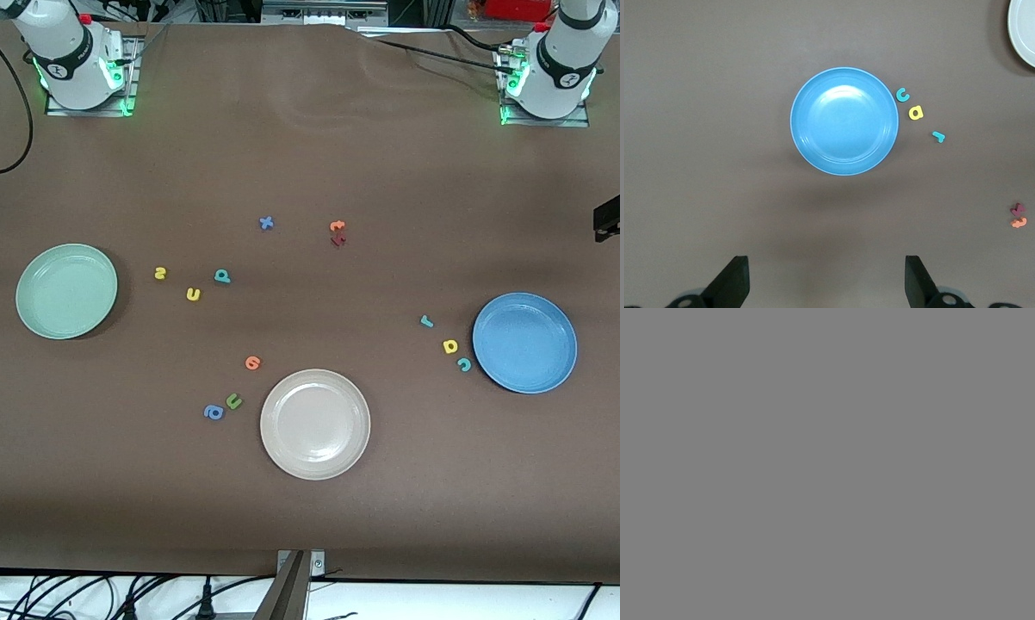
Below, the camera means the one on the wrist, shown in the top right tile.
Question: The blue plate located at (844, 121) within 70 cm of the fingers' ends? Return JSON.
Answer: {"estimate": true}

